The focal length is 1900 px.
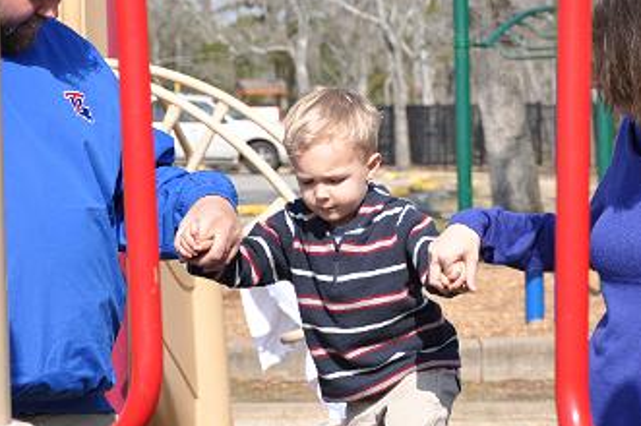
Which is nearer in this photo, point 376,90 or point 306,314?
point 306,314

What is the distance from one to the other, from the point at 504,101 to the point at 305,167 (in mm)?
13251

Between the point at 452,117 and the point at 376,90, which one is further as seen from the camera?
the point at 376,90

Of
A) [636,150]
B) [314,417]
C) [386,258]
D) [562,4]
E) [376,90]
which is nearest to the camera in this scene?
[562,4]

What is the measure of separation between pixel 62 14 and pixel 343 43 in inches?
2139

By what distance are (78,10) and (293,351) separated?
3708mm

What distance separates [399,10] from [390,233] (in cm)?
5173

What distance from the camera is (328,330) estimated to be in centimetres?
420

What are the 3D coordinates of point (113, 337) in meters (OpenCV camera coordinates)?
(-0.32, 0.19, 2.94)

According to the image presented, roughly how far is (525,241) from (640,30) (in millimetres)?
509

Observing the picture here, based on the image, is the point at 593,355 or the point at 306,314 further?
the point at 306,314

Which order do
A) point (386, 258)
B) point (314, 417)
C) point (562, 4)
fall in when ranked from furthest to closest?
point (314, 417) > point (386, 258) > point (562, 4)

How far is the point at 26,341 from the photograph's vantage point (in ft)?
8.99

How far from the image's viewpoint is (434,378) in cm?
431

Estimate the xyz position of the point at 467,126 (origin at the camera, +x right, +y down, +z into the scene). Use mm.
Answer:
(894, -524, 11483)

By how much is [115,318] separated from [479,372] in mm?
7248

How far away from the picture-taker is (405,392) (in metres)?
4.30

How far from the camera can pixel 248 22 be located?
6246 centimetres

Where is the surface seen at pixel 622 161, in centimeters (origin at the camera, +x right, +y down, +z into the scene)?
(44, -8, 276)

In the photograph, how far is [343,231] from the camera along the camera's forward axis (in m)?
4.10

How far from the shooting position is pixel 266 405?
9.06m

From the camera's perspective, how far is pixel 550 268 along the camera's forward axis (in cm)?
285

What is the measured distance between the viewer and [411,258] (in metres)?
4.09
